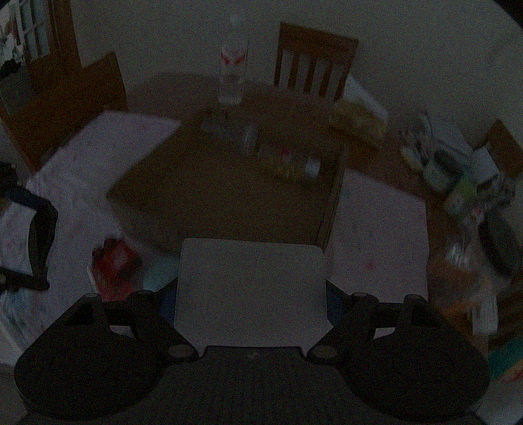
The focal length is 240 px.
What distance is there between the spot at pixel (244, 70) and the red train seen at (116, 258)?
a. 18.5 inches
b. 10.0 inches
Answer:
a
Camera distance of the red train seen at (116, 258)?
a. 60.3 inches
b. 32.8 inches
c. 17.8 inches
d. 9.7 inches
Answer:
d
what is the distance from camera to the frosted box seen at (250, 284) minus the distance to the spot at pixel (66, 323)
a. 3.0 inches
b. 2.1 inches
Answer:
b
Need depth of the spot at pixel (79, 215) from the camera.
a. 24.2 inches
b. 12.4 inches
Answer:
b
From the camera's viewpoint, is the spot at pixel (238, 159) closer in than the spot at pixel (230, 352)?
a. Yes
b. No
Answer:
b
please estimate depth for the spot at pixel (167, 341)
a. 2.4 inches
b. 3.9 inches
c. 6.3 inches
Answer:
a
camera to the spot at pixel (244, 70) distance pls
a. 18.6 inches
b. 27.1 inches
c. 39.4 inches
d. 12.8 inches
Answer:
a
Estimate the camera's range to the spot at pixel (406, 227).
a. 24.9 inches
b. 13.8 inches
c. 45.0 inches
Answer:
b
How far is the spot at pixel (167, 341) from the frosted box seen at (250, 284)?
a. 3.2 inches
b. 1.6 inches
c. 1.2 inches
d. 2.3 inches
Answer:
d
